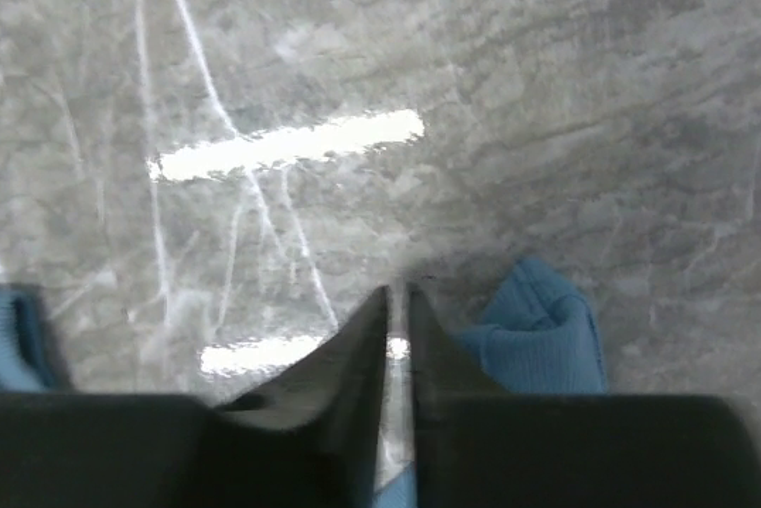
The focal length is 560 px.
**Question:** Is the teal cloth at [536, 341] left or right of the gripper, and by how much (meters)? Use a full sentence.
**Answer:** Relative to the jaws, the side-to-side position of the teal cloth at [536, 341] is 0.036 m right.

